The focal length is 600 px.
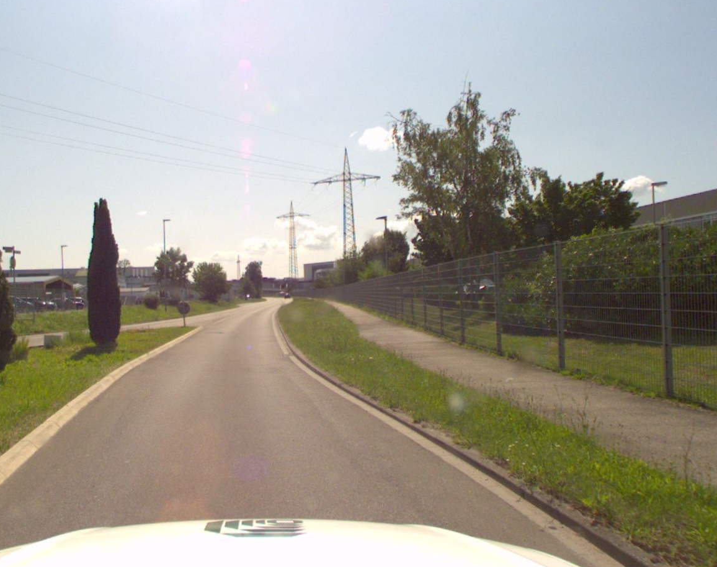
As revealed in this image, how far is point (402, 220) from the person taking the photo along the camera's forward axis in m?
27.7

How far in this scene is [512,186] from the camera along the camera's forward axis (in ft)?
80.6

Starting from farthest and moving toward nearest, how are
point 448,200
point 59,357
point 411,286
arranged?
point 448,200 > point 411,286 > point 59,357

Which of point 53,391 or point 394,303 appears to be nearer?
point 53,391

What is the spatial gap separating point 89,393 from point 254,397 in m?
2.57

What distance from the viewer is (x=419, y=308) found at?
70.3 feet

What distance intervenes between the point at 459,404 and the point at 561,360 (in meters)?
3.97

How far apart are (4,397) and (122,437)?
3279mm

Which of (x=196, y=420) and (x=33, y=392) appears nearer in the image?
(x=196, y=420)

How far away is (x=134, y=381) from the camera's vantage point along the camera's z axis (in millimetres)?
10542

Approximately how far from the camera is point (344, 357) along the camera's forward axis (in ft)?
40.2

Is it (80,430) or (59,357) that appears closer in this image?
(80,430)

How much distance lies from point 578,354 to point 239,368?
6540 mm

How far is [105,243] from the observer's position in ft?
52.9

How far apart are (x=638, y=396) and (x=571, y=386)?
974 millimetres

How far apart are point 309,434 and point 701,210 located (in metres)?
69.1

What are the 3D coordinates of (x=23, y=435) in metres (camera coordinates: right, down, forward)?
(-3.71, 1.66, 6.08)

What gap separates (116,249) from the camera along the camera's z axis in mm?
16431

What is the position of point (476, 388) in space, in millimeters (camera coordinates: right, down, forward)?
(1506, 1399, 8560)

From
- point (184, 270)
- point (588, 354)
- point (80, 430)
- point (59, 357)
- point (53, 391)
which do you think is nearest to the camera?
point (80, 430)

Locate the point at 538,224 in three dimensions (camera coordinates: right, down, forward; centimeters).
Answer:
(1132, -379, 4247)

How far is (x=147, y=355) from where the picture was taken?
14.3 metres

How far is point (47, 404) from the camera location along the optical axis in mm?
7855
